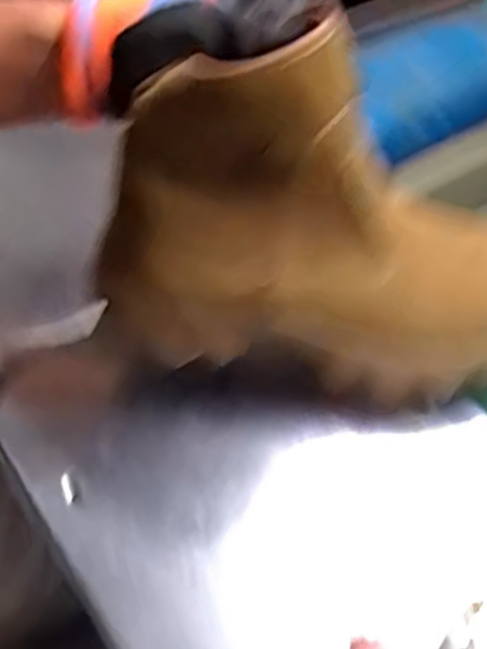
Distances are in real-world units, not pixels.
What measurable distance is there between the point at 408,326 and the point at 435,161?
1.327 ft

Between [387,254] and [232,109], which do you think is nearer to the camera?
[232,109]

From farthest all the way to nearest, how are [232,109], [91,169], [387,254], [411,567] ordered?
[91,169], [411,567], [387,254], [232,109]

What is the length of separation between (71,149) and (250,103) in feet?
0.808

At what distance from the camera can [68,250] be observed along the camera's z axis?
0.538 m

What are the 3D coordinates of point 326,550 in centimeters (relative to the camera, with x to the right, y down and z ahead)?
(5.0, 13.3, 45.1)

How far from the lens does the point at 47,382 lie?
48.1 cm

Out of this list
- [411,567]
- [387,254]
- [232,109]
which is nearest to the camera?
[232,109]

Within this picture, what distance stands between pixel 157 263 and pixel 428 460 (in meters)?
0.198

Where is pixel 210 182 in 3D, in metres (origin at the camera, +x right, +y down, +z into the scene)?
(-0.016, -0.070, 0.370)

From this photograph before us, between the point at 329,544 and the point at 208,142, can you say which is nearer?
the point at 208,142

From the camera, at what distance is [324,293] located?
1.275ft

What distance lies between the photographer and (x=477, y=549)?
429 millimetres

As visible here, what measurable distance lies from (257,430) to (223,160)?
176 millimetres

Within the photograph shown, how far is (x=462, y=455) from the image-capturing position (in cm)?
44.0

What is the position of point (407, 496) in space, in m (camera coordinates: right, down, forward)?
(0.098, 0.102, 0.451)

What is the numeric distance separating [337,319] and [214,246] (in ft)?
0.243

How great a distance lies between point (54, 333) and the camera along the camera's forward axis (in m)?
0.507

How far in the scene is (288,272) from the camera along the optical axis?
385mm

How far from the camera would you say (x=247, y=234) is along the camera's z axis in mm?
378

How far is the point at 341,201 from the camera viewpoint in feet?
1.216

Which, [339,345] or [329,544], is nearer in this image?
[339,345]

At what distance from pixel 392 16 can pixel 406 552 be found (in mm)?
705
